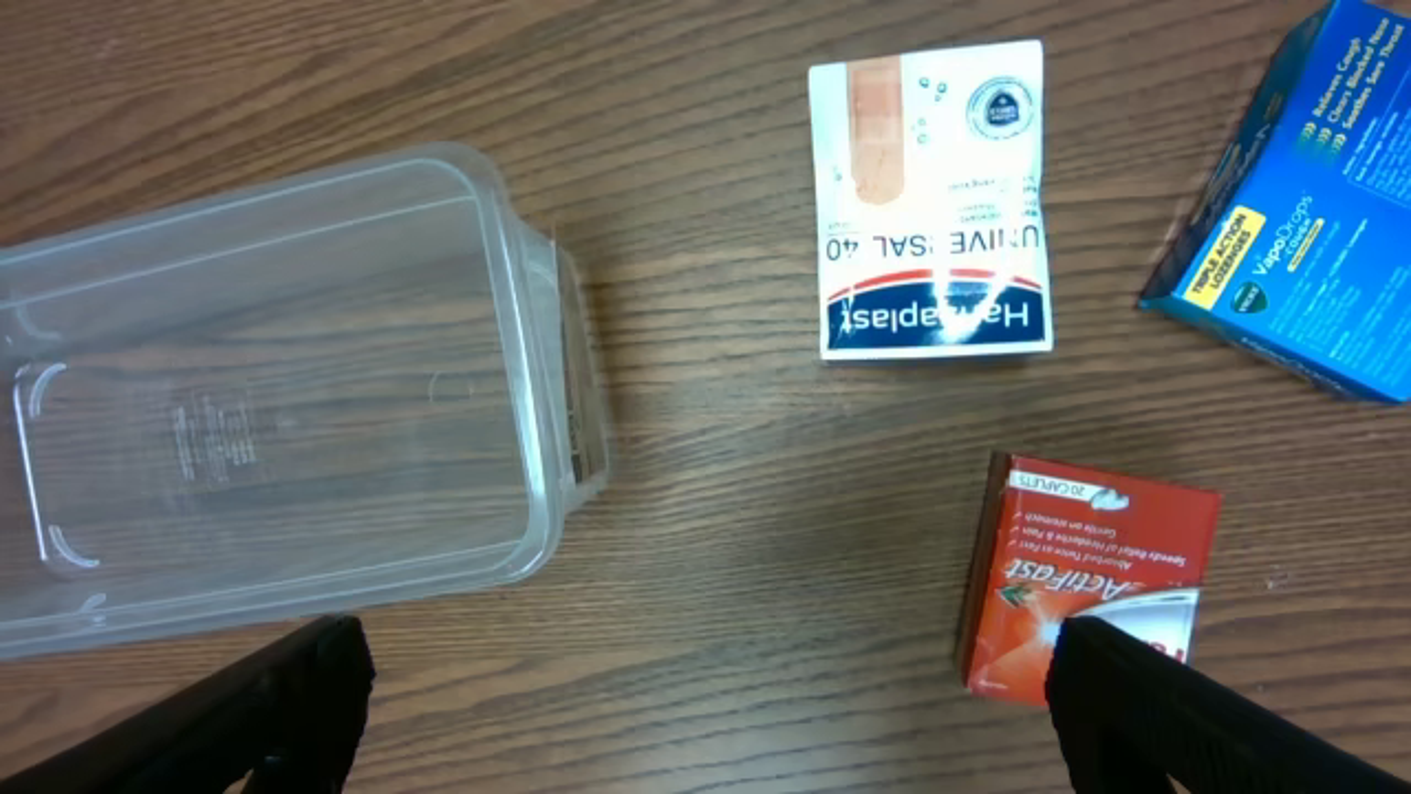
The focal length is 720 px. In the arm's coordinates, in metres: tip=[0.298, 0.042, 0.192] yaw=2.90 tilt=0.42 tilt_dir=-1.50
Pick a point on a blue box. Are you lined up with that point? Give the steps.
Blue box: pixel (1286, 265)
Where the gripper would land: (769, 465)
Error right in the picture ≈ 0.173 m
Error up in the picture ≈ 0.075 m
Picture right, in the arm's axes = (cos(yaw), sin(yaw)) = (cos(2.90), sin(2.90)) = (-0.971, 0.239)
Picture up, in the arm's axes = (-sin(yaw), cos(yaw)) = (-0.239, -0.971)
Move = error right · picture right + error up · picture up = 0.173 · (-0.971, 0.239) + 0.075 · (-0.239, -0.971) = (-0.186, -0.031) m
Goal = tip + move = (0.298, 0.042) + (-0.186, -0.031) = (0.112, 0.011) m
Distance to move = √((-0.186)² + (-0.031)²) = 0.189 m
Lined up (within 0.02 m)? 0.189 ≥ 0.02, so no
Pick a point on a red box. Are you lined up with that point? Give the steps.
Red box: pixel (1094, 537)
Where the gripper would land: (769, 465)
Error right in the picture ≈ 0.115 m
Error up in the picture ≈ -0.018 m
Picture right, in the arm's axes = (cos(yaw), sin(yaw)) = (cos(2.90), sin(2.90)) = (-0.971, 0.239)
Picture up, in the arm's axes = (-sin(yaw), cos(yaw)) = (-0.239, -0.971)
Move = error right · picture right + error up · picture up = 0.115 · (-0.971, 0.239) + (-0.018) · (-0.239, -0.971) = (-0.107, 0.045) m
Goal = tip + move = (0.298, 0.042) + (-0.107, 0.045) = (0.191, 0.087) m
Distance to move = √((-0.107)² + 0.045²) = 0.116 m
Lined up (within 0.02 m)? 0.116 ≥ 0.02, so no
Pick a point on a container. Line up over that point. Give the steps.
Container: pixel (305, 431)
Where the gripper would land: (769, 465)
Error right in the picture ≈ -0.215 m
Error up in the picture ≈ 0.011 m
Picture right, in the arm's axes = (cos(yaw), sin(yaw)) = (cos(2.90), sin(2.90)) = (-0.971, 0.239)
Picture up, in the arm's axes = (-sin(yaw), cos(yaw)) = (-0.239, -0.971)
Move = error right · picture right + error up · picture up = -0.215 · (-0.971, 0.239) + 0.011 · (-0.239, -0.971) = (0.206, -0.062) m
Goal = tip + move = (0.298, 0.042) + (0.206, -0.062) = (0.504, -0.020) m
Distance to move = √(0.206² + (-0.062)²) = 0.215 m
Lined up already (within 0.02 m)? 0.215 ≥ 0.02, so no
